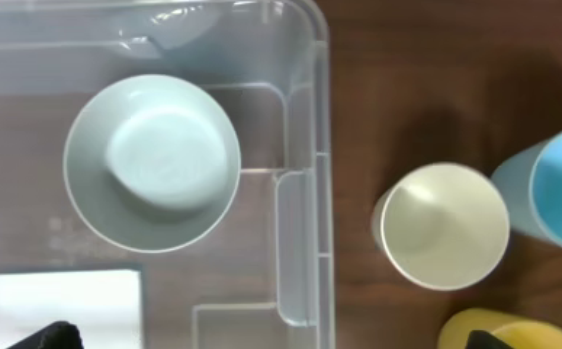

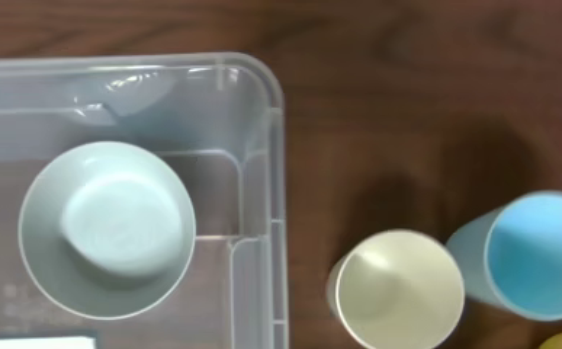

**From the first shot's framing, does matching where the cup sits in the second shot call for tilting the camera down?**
No

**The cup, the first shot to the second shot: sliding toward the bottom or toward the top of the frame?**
Toward the bottom

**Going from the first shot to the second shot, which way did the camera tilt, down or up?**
Up

